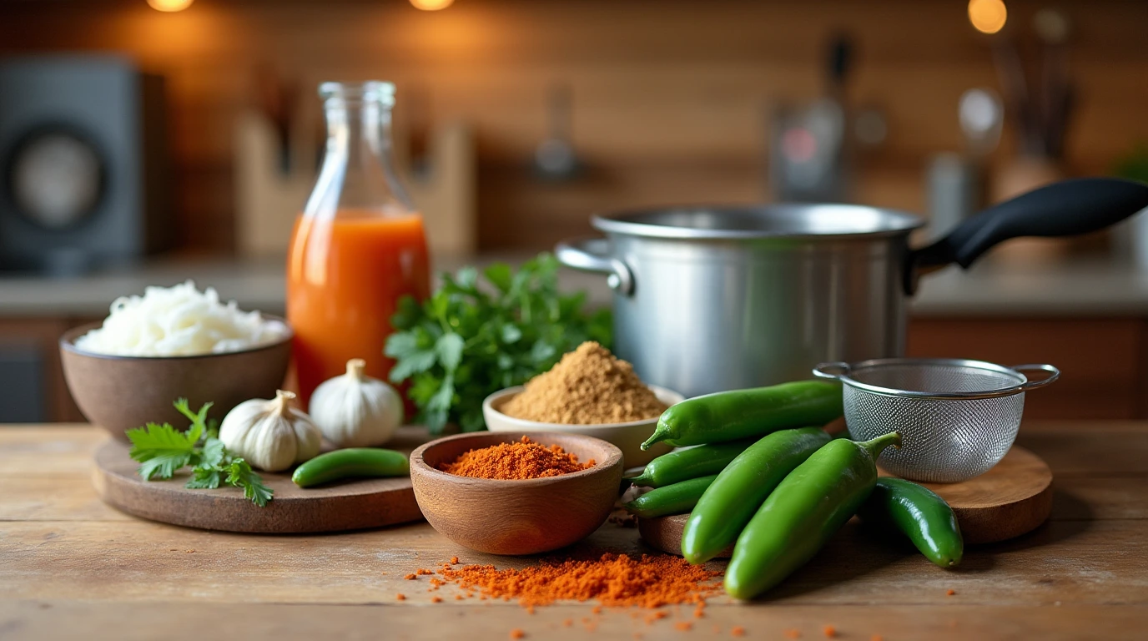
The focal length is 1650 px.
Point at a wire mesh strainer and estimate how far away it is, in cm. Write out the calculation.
Position in the image: (934, 411)
Edges: (813, 372), (1019, 418)
Apparent span = √((1019 − 813)² + (418 − 372)²) = 211 px
Actual span ≈ 11.8 cm
Depth = focal length × actual span ÷ apparent span = 1650 × 11.8 ÷ 211 = 92.3 cm
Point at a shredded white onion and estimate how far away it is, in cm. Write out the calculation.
Position in the image: (179, 324)
Edges: (76, 340), (283, 324)
Apparent span = √((283 − 76)² + (340 − 324)²) = 208 px
Actual span ≈ 13.0 cm
Depth = focal length × actual span ÷ apparent span = 1650 × 13.0 ÷ 208 = 103.1 cm
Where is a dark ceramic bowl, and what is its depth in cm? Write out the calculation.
Position in the image: (168, 381)
Edges: (69, 388), (284, 375)
Apparent span = √((284 − 69)² + (388 − 375)²) = 215 px
Actual span ≈ 13.3 cm
Depth = focal length × actual span ÷ apparent span = 1650 × 13.3 ÷ 215 = 102.1 cm
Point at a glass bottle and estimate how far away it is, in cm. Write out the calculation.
Position in the image: (351, 243)
Edges: (305, 406), (370, 82)
Apparent span = √((370 − 305)² + (406 − 82)²) = 330 px
Actual span ≈ 22.2 cm
Depth = focal length × actual span ÷ apparent span = 1650 × 22.2 ÷ 330 = 111.0 cm
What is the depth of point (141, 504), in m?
0.949
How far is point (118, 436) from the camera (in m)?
1.034
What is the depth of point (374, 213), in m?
1.119
